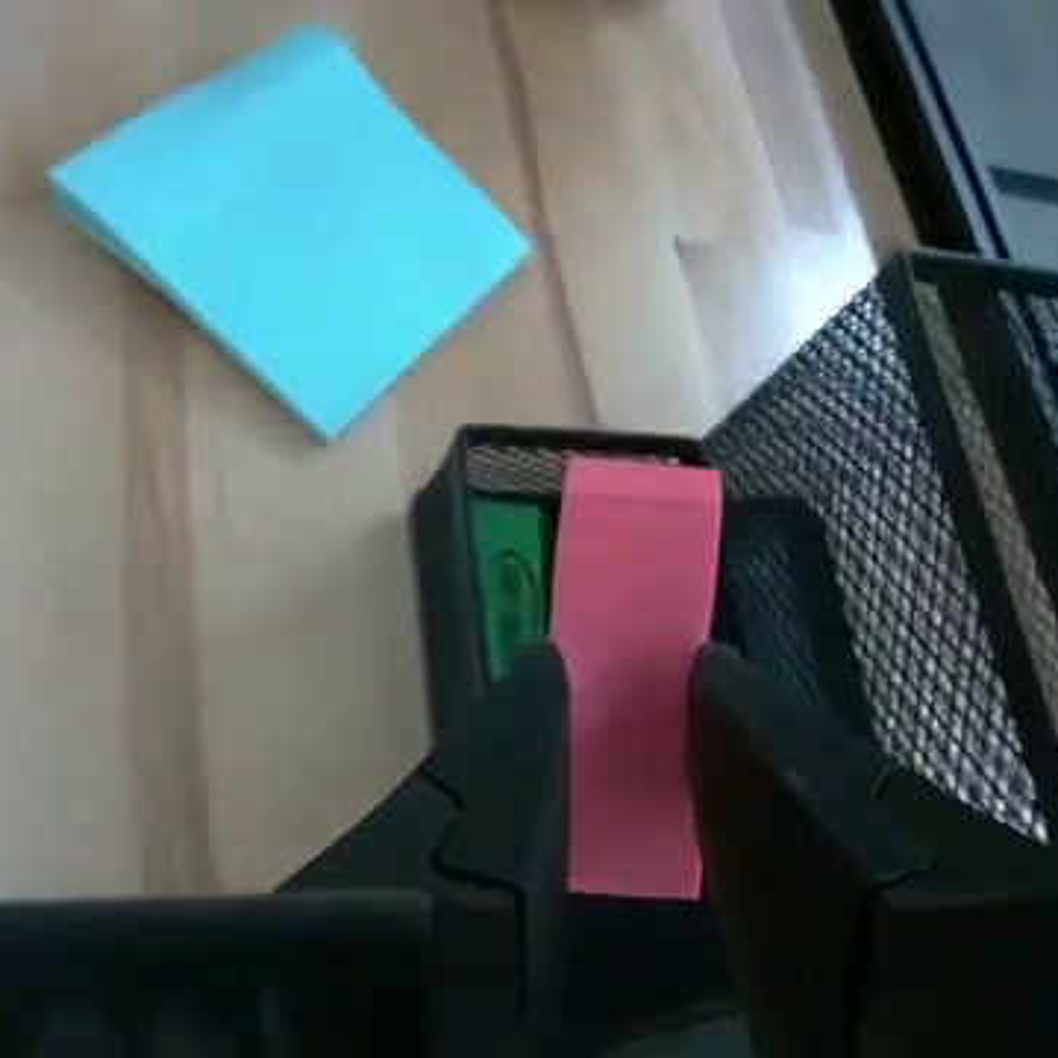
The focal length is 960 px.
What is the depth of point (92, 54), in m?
0.220
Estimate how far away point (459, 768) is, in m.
0.074
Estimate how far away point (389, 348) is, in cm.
21.4
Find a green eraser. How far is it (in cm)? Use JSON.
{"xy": [506, 524], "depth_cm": 20.3}
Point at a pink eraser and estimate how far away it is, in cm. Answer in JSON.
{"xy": [642, 509], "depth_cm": 10.8}
